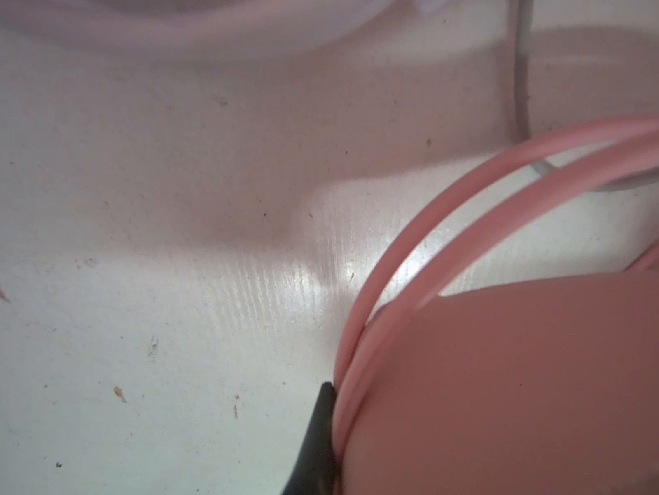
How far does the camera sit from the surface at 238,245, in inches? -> 4.4 in.
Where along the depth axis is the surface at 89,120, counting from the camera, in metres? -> 0.091 m.
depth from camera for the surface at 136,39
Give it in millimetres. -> 82 mm.
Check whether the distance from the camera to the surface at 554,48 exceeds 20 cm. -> No.
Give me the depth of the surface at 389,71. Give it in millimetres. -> 88 mm.
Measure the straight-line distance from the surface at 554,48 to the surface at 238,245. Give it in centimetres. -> 12.8 cm.
